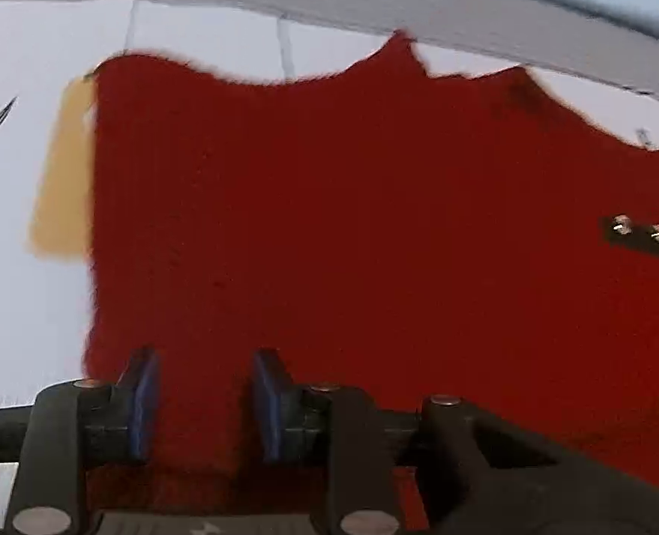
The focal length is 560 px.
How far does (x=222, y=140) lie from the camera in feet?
0.734

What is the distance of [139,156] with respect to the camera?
0.213m

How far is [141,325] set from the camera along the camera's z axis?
189 mm

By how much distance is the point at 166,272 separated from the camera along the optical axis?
193mm

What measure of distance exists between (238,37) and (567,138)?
0.721 ft

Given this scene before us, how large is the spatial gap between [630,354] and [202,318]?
0.705 ft

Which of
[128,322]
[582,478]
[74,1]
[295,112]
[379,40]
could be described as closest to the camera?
[582,478]

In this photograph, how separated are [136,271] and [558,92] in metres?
0.342

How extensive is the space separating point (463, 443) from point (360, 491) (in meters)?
0.023

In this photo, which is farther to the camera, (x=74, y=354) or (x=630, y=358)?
(x=630, y=358)

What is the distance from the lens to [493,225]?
273mm

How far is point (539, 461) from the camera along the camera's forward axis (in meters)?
0.084

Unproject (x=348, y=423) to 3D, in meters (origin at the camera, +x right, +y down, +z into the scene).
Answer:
(0.004, 0.027, 0.096)

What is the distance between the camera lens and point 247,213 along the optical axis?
0.696 feet

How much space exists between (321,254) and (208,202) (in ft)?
0.157

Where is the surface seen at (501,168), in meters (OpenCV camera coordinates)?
(0.098, -0.053, 0.300)

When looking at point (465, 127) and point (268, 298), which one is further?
point (465, 127)

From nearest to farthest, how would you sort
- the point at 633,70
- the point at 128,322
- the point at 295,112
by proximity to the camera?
the point at 128,322
the point at 295,112
the point at 633,70

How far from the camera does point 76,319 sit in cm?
20.3

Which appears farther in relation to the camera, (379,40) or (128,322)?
(379,40)

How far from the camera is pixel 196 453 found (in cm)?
17.2

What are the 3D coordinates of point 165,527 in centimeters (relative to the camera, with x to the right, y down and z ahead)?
(-1.9, 3.2, 6.1)

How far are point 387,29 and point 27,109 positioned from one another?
24.4cm
